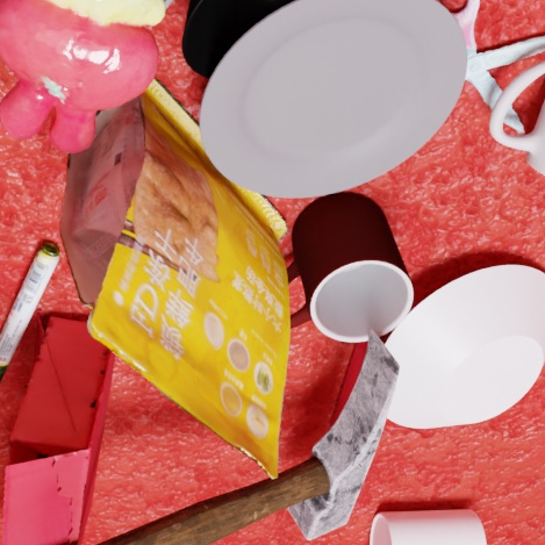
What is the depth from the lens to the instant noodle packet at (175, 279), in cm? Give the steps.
Edges: (152, 83), (272, 477)
Real size parallel to the image plane ~ 25.4 cm
Size in the image = sqrt((272 - 152)**2 + (477 - 83)**2) = 412 px
Focal length ~ 1070 px
Depth = focal length * real size / size in the image = 1070 * 25.4 / 412 = 66.0 cm
